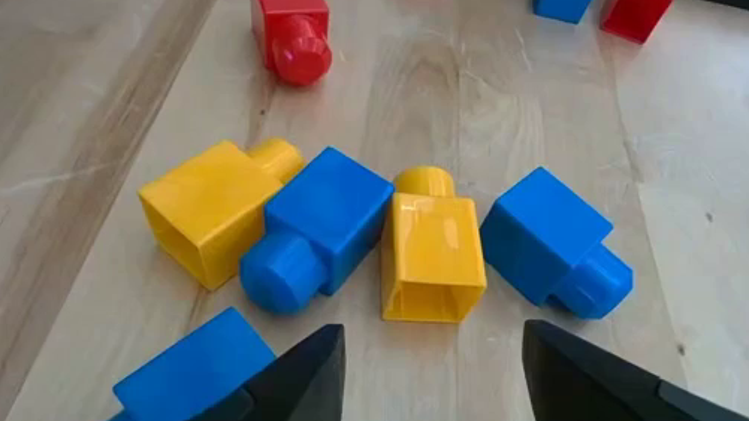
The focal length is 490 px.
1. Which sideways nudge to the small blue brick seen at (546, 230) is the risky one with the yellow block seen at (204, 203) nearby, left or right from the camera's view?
left
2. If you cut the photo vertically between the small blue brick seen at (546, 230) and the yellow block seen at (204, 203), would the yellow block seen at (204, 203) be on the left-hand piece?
yes
